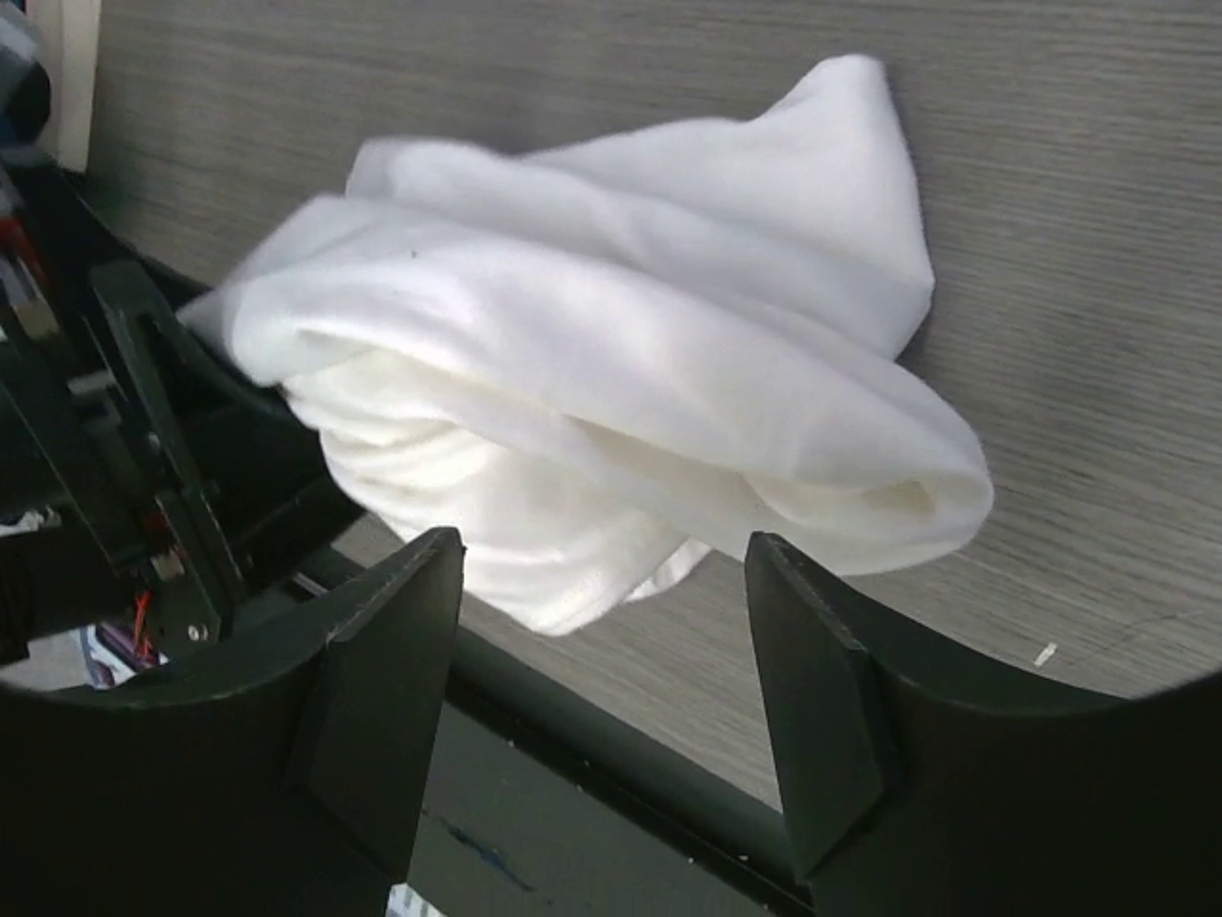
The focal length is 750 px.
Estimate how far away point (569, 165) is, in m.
0.269
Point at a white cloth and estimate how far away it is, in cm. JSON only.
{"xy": [604, 354], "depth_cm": 17.3}
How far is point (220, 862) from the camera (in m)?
0.065
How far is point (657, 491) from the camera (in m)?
0.183
